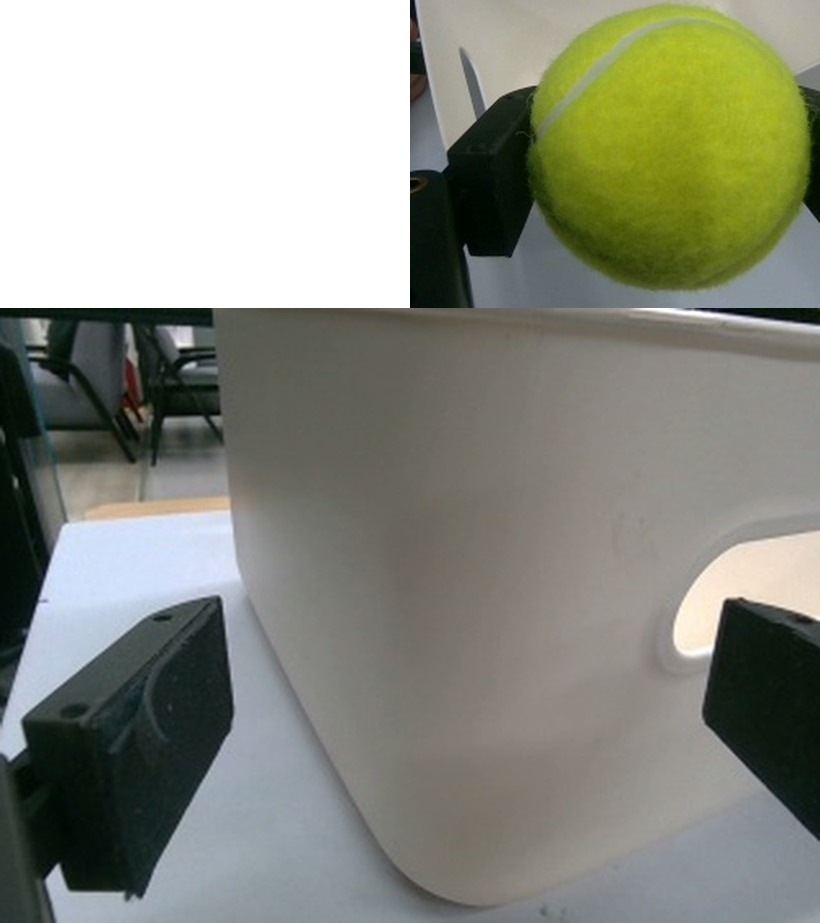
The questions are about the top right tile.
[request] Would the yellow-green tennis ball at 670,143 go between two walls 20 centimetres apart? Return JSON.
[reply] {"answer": true}
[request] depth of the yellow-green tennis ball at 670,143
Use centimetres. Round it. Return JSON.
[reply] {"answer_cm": 7}
